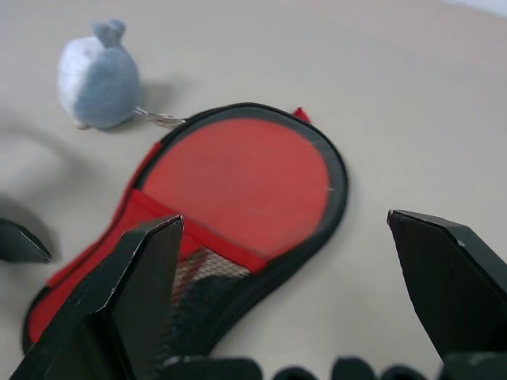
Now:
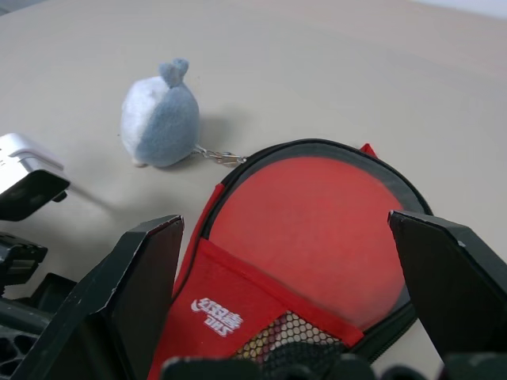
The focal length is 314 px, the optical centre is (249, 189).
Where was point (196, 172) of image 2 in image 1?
[136, 133]
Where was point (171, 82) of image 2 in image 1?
[106, 42]
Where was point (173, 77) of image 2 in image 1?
[108, 37]
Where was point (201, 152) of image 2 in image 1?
[142, 114]
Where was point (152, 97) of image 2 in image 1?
[87, 56]
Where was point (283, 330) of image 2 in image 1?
[203, 266]
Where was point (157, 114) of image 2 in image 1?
[92, 73]
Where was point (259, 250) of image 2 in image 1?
[187, 199]
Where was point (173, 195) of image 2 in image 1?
[112, 154]
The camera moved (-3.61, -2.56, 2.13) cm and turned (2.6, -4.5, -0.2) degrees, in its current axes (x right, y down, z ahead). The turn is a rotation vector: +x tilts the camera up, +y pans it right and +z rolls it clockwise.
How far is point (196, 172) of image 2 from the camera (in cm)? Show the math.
Same point in image 1: (136, 133)
Lens distortion: small
With the camera's turn undone = (136, 133) rotated by (-2.6, 4.5, 0.2) degrees = (164, 148)
Shift in x = 164 − 196 = -32 px
Pixels from centre = 164 − 249 = -85 px
Depth = (focal length × move right − pixels from centre × move ahead) ÷ shift = (314 × (-3.61) − (-85) × 2.13) ÷ (-32) = (-1133.54 − (-181.05)) ÷ (-32) = -952.49 ÷ (-32) = 29.8 cm
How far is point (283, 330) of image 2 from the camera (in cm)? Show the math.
Same point in image 1: (203, 266)
Lens distortion: small
With the camera's turn undone = (203, 266) rotated by (-2.6, 4.5, 0.2) degrees = (227, 280)
Shift in x = 227 − 283 = -56 px
Pixels from centre = 227 − 249 = -22 px
Depth = (focal length × move right − pixels from centre × move ahead) ÷ shift = (314 × (-3.61) − (-22) × 2.13) ÷ (-56) = (-1133.54 − (-46.86)) ÷ (-56) = -1086.68 ÷ (-56) = 19.4 cm
